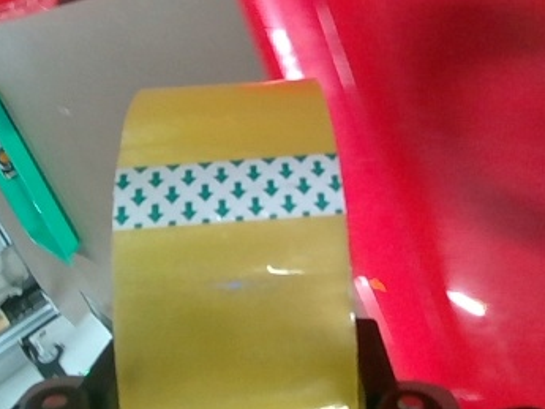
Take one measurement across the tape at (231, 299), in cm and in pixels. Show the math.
Physical span ≈ 5.0 cm
Edges: (114, 299), (352, 277)
Span in the image = √((352 − 114)² + (299 − 277)²) = 239 px
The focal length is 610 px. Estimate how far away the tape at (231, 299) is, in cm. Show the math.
Depth = focal length × physical span ÷ span in the image = 610 × 5.0 ÷ 239 = 12.8 cm
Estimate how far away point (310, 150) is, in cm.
13.7
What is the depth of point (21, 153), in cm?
96.0
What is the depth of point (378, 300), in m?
0.34
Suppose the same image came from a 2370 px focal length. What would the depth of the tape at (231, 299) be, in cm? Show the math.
Depth = focal length × physical span ÷ span in the image = 2370 × 5.0 ÷ 239 = 49.6 cm
